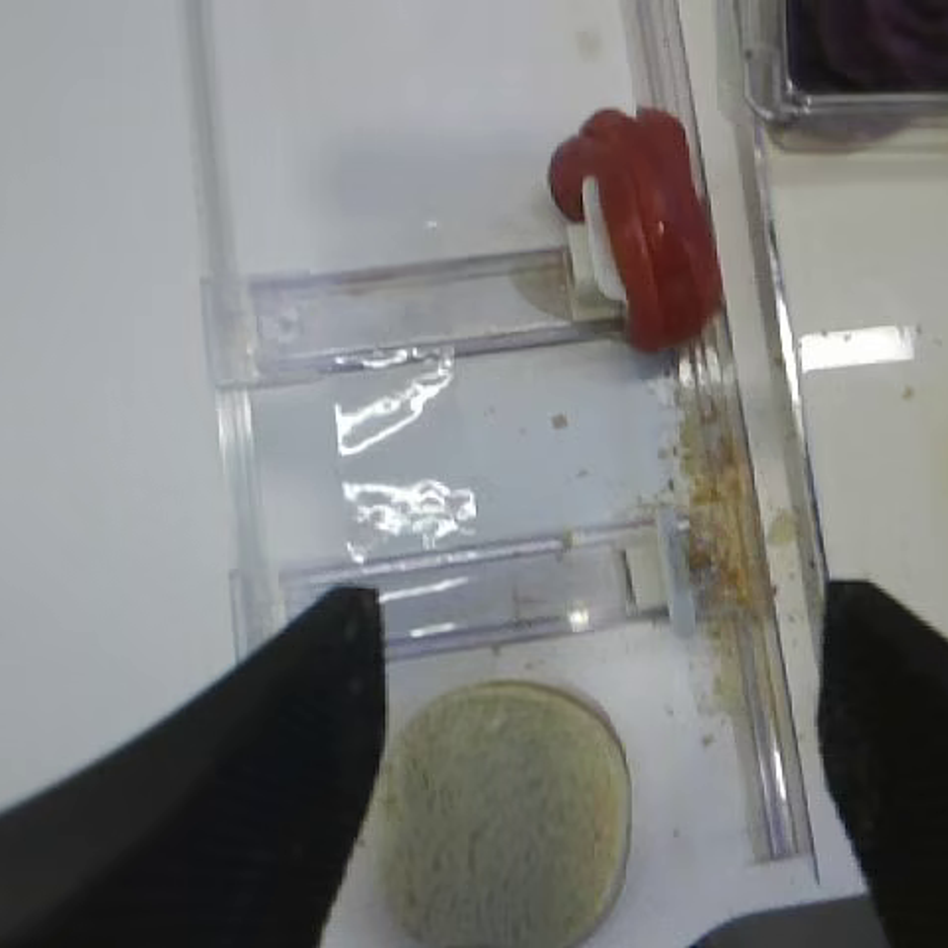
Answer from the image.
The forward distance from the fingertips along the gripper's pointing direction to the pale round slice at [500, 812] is 15 cm.
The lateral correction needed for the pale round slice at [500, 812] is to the left.
